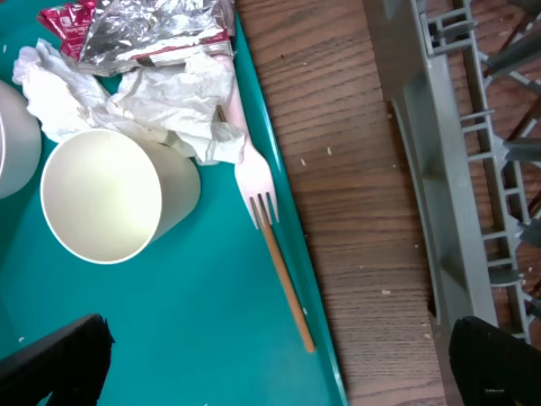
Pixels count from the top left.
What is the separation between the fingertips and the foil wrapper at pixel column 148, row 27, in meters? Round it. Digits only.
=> 0.22
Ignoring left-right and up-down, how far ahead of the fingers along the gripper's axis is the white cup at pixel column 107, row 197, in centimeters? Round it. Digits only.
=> 15
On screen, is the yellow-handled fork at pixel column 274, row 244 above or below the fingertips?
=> Above
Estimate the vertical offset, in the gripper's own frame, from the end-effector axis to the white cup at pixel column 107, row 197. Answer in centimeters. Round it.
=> down by 3
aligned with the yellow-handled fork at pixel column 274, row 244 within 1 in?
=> No
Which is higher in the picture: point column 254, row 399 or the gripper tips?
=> The gripper tips
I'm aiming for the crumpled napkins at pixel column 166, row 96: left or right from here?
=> left
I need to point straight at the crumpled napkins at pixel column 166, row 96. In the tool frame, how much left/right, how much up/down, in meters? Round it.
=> left by 0.08; up by 0.03
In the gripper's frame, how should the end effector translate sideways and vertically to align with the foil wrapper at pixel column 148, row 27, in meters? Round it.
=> left by 0.09; up by 0.08
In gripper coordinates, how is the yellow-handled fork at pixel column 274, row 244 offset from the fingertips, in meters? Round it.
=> left by 0.01; down by 0.07; forward by 0.16
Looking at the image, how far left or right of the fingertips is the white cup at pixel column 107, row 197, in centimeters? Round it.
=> left by 12
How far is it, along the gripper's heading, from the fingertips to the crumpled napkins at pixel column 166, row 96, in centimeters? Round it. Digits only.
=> 18
